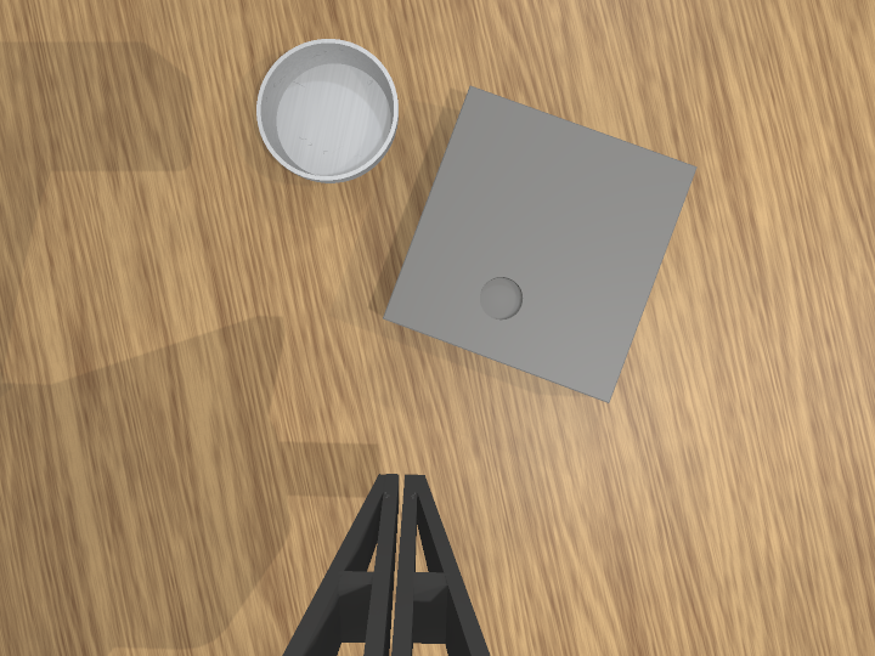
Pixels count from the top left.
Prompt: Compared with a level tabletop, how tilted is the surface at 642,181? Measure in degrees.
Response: 0

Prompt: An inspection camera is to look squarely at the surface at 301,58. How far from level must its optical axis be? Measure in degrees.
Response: 9

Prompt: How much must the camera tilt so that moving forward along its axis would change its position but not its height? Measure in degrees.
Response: 88

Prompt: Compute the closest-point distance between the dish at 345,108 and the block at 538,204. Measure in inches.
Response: 1.0

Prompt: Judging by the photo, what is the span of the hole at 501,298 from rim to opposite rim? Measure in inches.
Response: 0.7

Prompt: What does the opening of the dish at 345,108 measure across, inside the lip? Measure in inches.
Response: 2.4

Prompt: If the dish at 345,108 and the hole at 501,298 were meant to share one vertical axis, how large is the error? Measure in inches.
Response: 4.6

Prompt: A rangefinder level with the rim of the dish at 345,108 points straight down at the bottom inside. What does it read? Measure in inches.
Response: 0.6

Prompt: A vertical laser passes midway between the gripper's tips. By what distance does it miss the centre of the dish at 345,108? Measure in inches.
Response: 5.5

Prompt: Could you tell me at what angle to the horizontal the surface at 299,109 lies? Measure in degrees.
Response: 0

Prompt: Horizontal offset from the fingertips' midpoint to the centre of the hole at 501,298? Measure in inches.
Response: 2.1

